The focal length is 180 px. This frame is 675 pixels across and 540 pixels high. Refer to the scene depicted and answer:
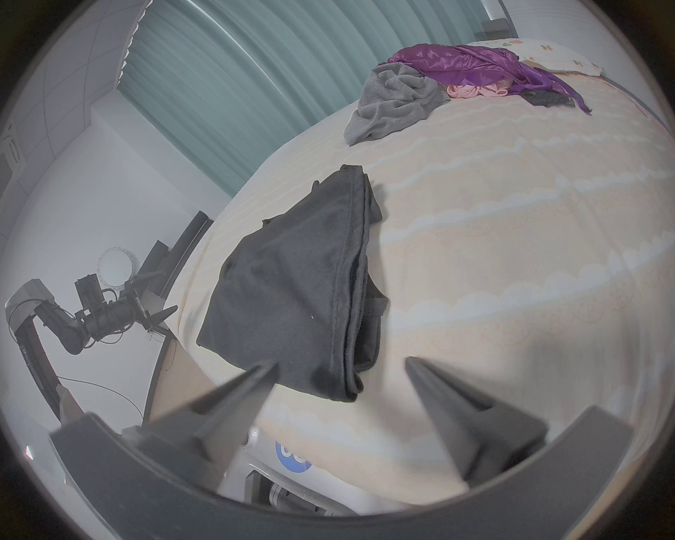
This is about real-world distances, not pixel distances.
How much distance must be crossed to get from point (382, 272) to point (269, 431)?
16.3 centimetres

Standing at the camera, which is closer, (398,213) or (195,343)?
(398,213)

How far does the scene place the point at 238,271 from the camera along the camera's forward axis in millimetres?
245

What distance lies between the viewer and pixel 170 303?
60.8 centimetres

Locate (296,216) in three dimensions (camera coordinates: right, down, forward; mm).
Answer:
(-49, -65, 216)

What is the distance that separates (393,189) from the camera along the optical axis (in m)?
0.189

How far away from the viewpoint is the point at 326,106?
116.2 cm

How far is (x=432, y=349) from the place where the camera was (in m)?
0.093

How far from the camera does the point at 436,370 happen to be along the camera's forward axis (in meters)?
0.083

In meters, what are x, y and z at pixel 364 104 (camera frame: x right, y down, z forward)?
(0.053, -0.325, 0.280)

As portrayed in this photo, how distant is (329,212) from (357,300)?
9.9cm

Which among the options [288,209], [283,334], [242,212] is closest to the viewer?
[283,334]

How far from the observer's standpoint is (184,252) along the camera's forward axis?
1.830 m

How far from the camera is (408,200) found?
0.549 feet

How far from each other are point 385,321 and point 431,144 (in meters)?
0.233

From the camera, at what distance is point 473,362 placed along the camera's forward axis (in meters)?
0.076

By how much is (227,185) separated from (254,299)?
8.870ft

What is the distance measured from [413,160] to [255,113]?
1887 millimetres

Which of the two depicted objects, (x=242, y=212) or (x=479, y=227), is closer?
(x=479, y=227)

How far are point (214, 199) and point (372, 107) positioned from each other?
2654 millimetres

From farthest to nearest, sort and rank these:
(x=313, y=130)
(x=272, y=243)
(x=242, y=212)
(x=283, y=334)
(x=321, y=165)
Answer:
1. (x=313, y=130)
2. (x=242, y=212)
3. (x=321, y=165)
4. (x=272, y=243)
5. (x=283, y=334)

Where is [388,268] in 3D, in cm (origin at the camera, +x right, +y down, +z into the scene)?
(4.1, -0.1, 14.1)

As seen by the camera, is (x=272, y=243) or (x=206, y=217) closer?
(x=272, y=243)
